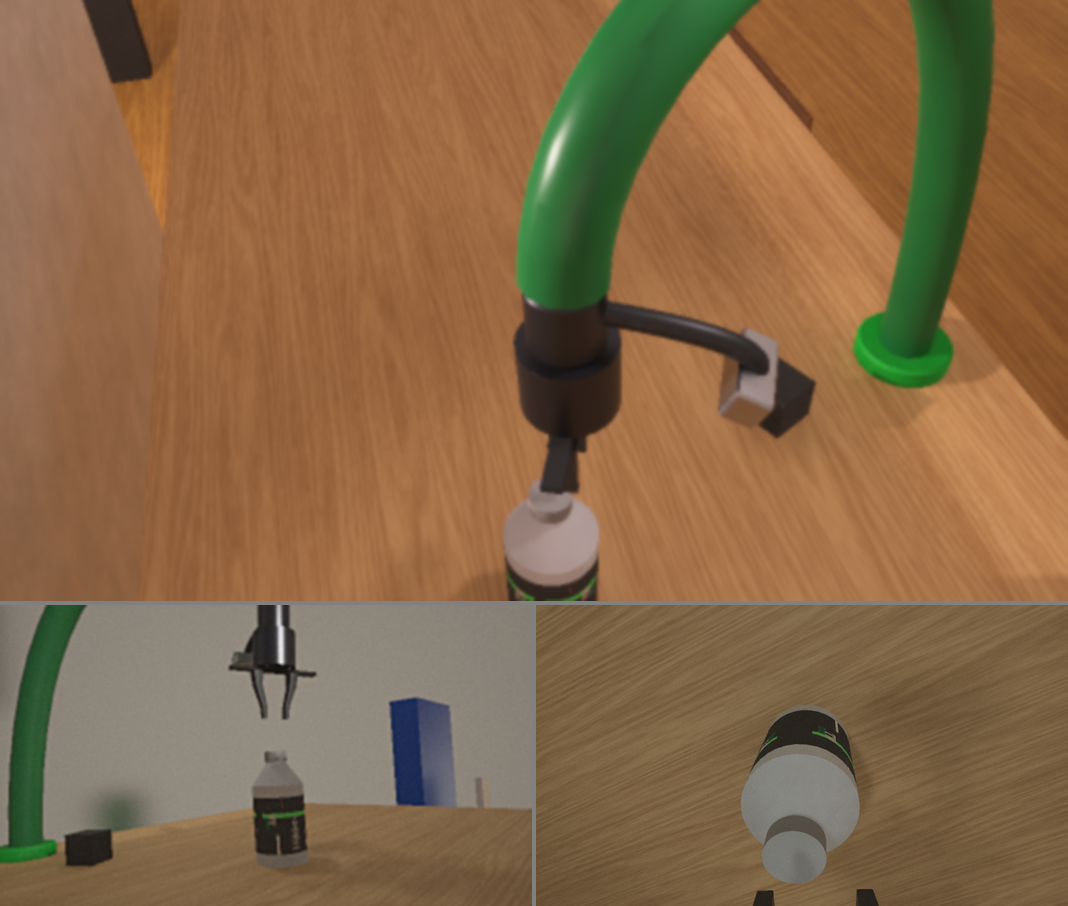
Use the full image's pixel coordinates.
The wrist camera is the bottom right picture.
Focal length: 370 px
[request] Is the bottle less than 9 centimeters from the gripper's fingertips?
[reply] Yes
